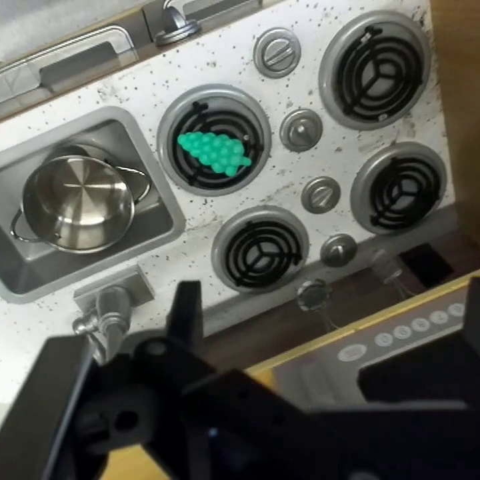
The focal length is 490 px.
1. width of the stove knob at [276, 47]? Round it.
Roughly 0.05 m.
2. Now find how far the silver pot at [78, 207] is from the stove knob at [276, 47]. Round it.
Roughly 0.31 m.
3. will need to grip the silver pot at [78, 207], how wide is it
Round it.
Roughly 0.13 m.
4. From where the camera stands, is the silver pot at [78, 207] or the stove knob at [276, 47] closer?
The stove knob.
